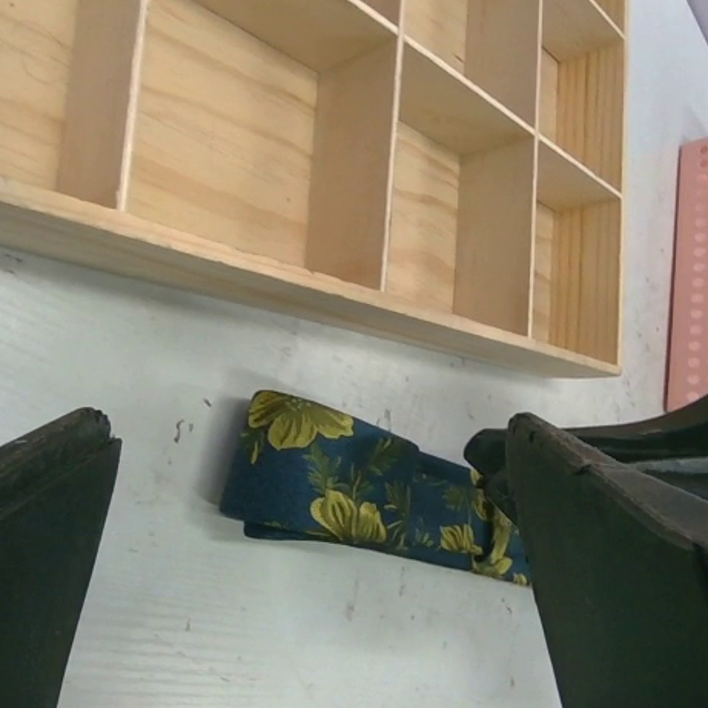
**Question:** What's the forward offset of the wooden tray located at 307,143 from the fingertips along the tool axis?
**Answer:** 174mm.

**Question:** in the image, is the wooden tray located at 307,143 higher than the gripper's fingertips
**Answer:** Yes.

